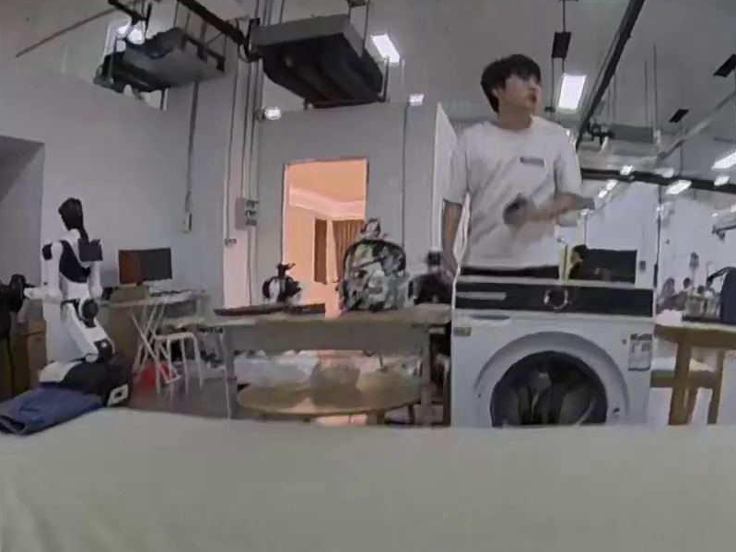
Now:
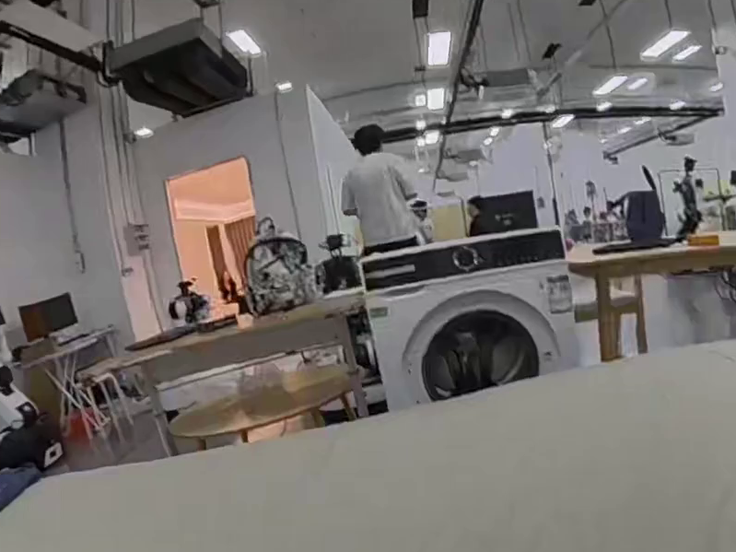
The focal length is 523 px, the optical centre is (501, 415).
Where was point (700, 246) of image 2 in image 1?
out of view
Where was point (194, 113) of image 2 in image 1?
[325, 106]
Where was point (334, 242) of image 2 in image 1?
[434, 259]
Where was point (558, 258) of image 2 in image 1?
[646, 317]
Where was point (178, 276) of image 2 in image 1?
[278, 258]
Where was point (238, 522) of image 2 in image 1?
[281, 492]
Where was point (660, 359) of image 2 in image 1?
[724, 432]
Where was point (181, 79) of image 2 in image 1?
[319, 71]
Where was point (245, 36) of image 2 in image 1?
[387, 42]
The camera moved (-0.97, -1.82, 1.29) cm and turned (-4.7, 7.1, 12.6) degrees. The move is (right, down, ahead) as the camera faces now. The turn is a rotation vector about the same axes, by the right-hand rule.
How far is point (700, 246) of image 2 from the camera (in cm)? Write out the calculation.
In image 1: out of view, so can't triangulate
Depth by eye ≈ 156.2 cm
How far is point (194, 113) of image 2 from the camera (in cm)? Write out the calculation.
In image 1: (325, 106)
Lens distortion: too large to triangulate
Depth by eye ≈ 506.8 cm
